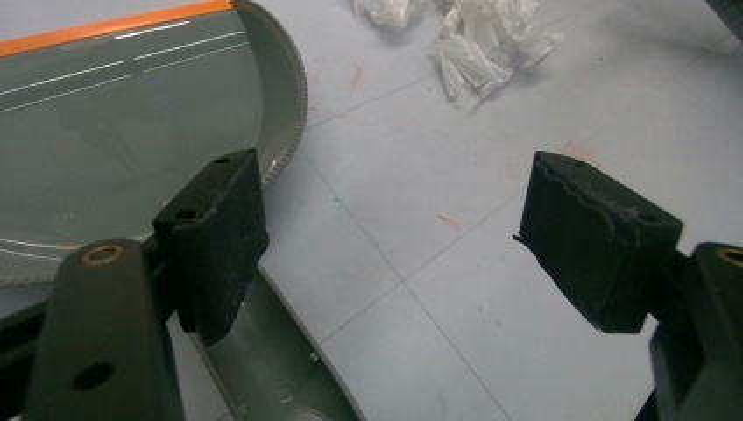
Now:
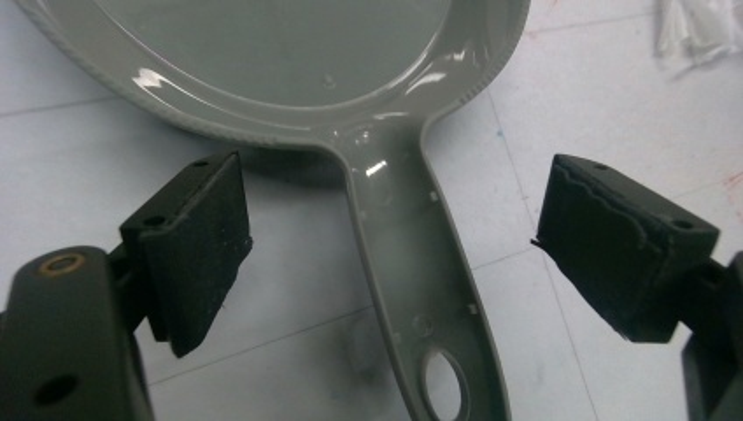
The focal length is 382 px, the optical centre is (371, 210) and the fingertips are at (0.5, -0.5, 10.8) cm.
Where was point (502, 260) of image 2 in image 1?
[370, 307]
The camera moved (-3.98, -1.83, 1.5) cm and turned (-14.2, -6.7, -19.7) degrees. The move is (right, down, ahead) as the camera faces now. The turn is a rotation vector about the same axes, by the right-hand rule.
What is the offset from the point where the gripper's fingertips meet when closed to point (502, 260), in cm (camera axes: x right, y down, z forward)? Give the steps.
Match in image 1: (370, 307)
Lens distortion: small
Corrected for the turn = (370, 307) rotated by (14.2, 6.7, 19.7) degrees = (398, 214)
Shift in x = 398 - 502 = -104 px
Pixels from centre = 398 - 371 = 27 px
Depth = (focal length * move right - pixels from centre * move ahead) / shift = (382 * (-3.98) - 27 * 1.5) / (-104) = (-1520.36 - 40.5) / (-104) = -1560.86 / (-104) = 15.0 cm
Right of the camera = (x - centre x) * depth / focal length = (502 - 371) * 15.0 / 382 = 5.1 cm
Down from the camera = (y - centre y) * depth / focal length = (260 - 210) * 15.0 / 382 = 2.0 cm
Offset = (right, down, depth) - fingertips = (5.1, 2.0, 15.0) - (0.5, -0.5, 10.8) = (4.6, 2.5, 4.2) cm
Between the fingers? no
